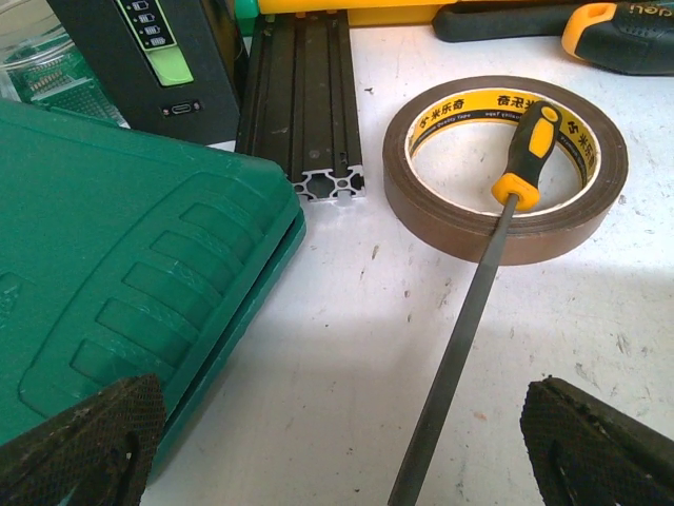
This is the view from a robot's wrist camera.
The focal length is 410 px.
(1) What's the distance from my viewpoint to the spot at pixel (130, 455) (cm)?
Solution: about 8.3 centimetres
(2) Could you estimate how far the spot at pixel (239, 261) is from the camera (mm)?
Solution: about 135 millimetres
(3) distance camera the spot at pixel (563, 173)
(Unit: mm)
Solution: about 186 millimetres
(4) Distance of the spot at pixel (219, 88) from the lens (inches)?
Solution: about 8.0 inches
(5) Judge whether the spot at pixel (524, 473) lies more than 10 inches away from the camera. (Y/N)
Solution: N
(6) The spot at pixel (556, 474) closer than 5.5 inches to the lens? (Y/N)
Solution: Y
